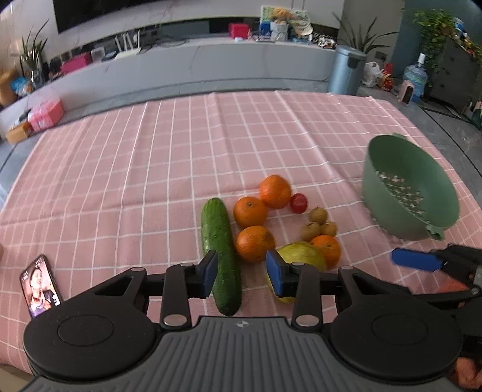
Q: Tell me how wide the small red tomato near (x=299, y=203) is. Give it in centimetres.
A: 2.7 centimetres
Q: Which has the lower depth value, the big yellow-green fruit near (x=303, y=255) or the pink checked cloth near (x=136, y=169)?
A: The big yellow-green fruit
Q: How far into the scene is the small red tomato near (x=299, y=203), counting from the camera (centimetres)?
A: 30.8 centimetres
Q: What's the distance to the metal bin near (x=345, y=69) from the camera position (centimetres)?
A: 129.2 centimetres
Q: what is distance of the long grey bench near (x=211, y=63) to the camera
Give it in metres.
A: 1.418 metres
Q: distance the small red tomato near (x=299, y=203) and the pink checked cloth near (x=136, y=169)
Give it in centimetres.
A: 28.0 centimetres
